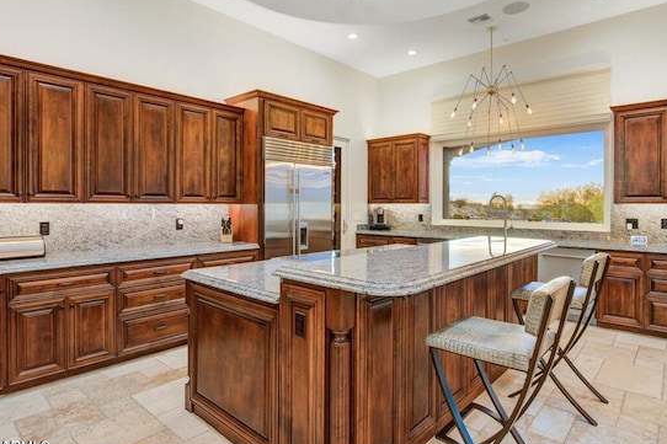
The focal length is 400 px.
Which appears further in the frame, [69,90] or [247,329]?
[69,90]

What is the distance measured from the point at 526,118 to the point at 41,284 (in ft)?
18.8

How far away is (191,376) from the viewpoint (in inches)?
105

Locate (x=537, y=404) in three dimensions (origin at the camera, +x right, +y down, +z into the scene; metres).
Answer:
(1.42, 1.26, 2.73)

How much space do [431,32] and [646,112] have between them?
270 cm

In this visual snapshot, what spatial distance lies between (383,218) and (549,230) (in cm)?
261

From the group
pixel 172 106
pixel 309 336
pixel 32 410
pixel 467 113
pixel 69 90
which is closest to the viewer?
pixel 309 336

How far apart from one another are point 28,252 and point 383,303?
119 inches

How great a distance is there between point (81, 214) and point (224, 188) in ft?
4.54

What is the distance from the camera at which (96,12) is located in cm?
388

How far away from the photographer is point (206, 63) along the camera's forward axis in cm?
474

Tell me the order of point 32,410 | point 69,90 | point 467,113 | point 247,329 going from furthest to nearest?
1. point 467,113
2. point 69,90
3. point 32,410
4. point 247,329

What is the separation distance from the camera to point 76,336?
3.30m

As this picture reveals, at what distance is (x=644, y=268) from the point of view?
405 centimetres

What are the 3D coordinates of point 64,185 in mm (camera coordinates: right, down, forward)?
(-2278, -320, 3481)

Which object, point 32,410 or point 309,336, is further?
point 32,410

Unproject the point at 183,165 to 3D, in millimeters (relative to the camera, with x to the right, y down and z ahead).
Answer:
(-1574, -605, 4256)

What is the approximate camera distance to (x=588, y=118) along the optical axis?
4.84 metres

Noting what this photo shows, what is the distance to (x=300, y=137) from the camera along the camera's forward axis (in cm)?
493

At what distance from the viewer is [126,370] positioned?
3444 mm

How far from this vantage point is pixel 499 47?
5537mm

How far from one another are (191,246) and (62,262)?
121cm

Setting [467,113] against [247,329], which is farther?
[467,113]
